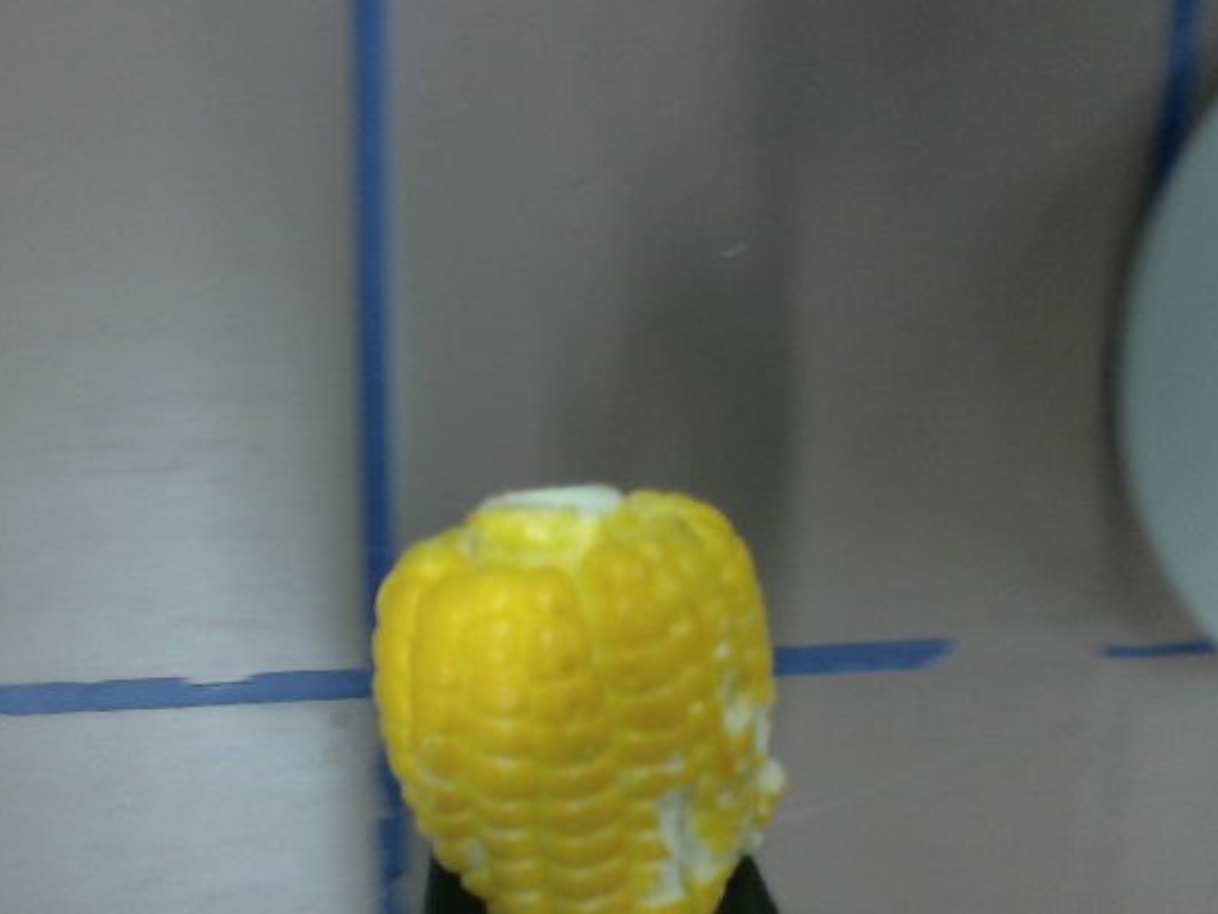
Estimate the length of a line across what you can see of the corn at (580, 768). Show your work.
Real size ≈ 4.5 cm
Endpoints: (402, 785), (766, 751)
Size in pixels = √((766 - 402)² + (785 - 751)²) = 366 px
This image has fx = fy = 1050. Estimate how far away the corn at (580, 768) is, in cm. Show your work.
Distance = focal length · real size / size in pixels = 1050 · 4.5 / 366 = 12.9 cm
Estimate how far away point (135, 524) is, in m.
0.331
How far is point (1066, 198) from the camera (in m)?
0.326
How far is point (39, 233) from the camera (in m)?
0.315
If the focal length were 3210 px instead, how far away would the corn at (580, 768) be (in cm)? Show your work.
Distance = focal length · real size / size in pixels = 3210 · 4.5 / 366 = 39.5 cm
